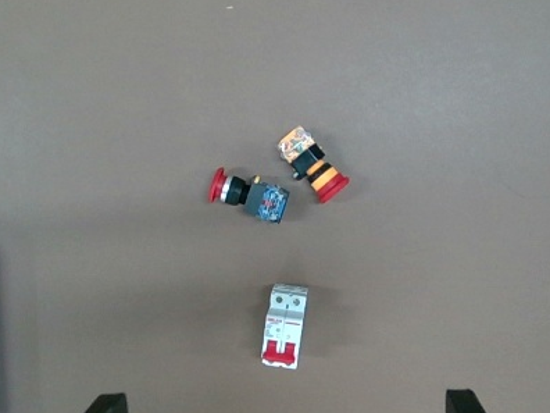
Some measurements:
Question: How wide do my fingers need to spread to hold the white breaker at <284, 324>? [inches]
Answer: 1.4

